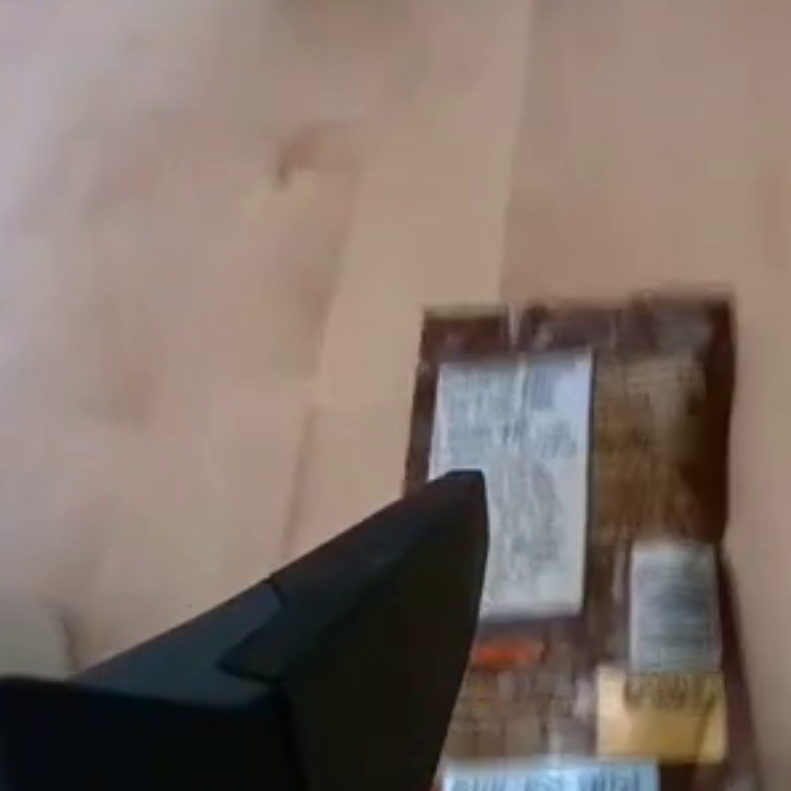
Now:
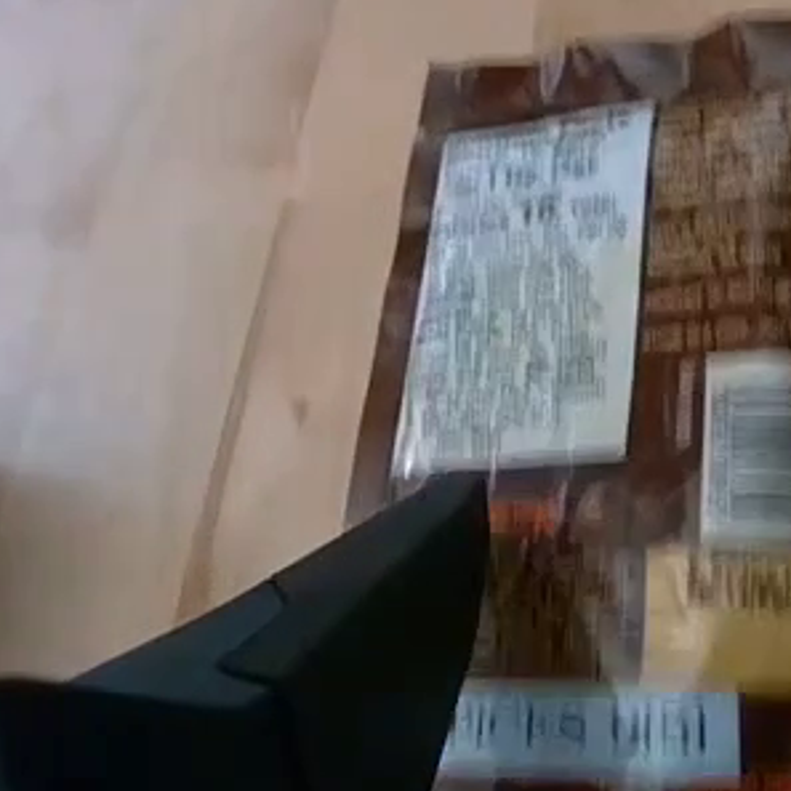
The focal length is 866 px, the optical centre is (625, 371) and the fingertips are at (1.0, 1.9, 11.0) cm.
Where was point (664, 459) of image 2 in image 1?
[606, 613]
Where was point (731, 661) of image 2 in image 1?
[652, 741]
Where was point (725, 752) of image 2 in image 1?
out of view
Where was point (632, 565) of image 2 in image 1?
[584, 683]
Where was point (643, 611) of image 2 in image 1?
[592, 711]
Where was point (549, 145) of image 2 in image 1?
[519, 381]
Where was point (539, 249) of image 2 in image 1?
[516, 459]
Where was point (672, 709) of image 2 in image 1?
[616, 772]
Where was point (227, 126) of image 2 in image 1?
[258, 341]
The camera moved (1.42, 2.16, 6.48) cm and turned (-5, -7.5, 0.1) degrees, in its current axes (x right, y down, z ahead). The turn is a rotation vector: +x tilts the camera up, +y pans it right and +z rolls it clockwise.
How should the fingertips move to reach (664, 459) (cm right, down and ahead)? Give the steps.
Match in image 1: (606, 613)
Lens distortion: small
Corrected for the turn = (606, 613) rotated by (5, 7.5, -0.1) degrees = (719, 534)
Parallax in y = 534 - 459 = 75 px
Pixels from centre = 534 - 371 = 163 px
Depth = (focal length × move down - pixels from centre × move ahead) / parallax = (866 × 2.16 - 163 × 6.48) / 75 = (1870.56 - 1056.24) / 75 = 814.32 / 75 = 10.9 cm
Right of the camera = (x - centre x) × depth / focal length = (664 - 625) × 10.9 / 866 = 0.5 cm
Down from the camera = (y - centre y) × depth / focal length = (459 - 371) × 10.9 / 866 = 1.1 cm
Offset = (right, down, depth) - fingertips = (0.5, 1.1, 10.9) - (1.0, 1.9, 11.0) = (-0.5, -0.8, -0.1) cm
Between the fingers? yes
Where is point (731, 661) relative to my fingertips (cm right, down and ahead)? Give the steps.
Match in image 1: (652, 741)
Lens distortion: small
Corrected for the turn = (652, 741) rotated by (5, 7.5, -0.1) degrees = (764, 658)
Parallax in x = 764 - 731 = 33 px
Pixels from centre = 764 - 625 = 139 px
Depth = (focal length × move right - pixels from centre × move ahead) / parallax = (866 × 1.42 - 139 × 6.48) / 33 = (1229.72 - 900.72) / 33 = 329 / 33 = 10.0 cm
Right of the camera = (x - centre x) × depth / focal length = (731 - 625) × 10.0 / 866 = 1.2 cm
Down from the camera = (y - centre y) × depth / focal length = (661 - 371) × 10.0 / 866 = 3.3 cm
Offset = (right, down, depth) - fingertips = (1.2, 3.3, 10.0) - (1.0, 1.9, 11.0) = (0.2, 1.4, -1.0) cm
Between the fingers? maybe
